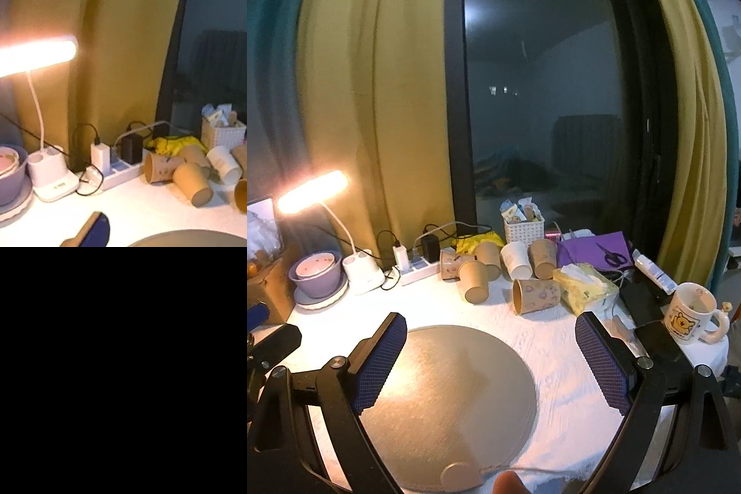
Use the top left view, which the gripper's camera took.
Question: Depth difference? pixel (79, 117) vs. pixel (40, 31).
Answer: 139 mm

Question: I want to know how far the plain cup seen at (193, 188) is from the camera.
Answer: 439 mm

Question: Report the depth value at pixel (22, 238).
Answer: 358 mm

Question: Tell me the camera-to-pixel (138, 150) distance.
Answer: 568 mm

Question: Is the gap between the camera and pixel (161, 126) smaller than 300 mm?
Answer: no

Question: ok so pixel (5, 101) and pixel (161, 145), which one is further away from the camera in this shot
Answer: pixel (161, 145)

